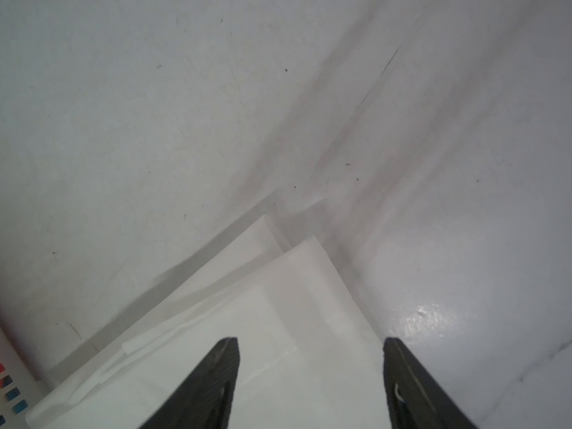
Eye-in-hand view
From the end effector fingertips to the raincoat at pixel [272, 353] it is 78 mm.
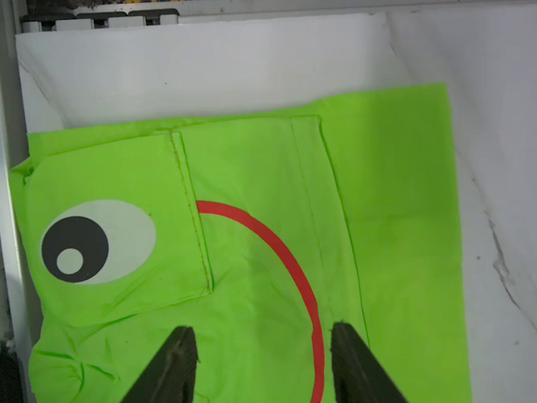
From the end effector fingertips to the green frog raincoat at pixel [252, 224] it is 69 mm.
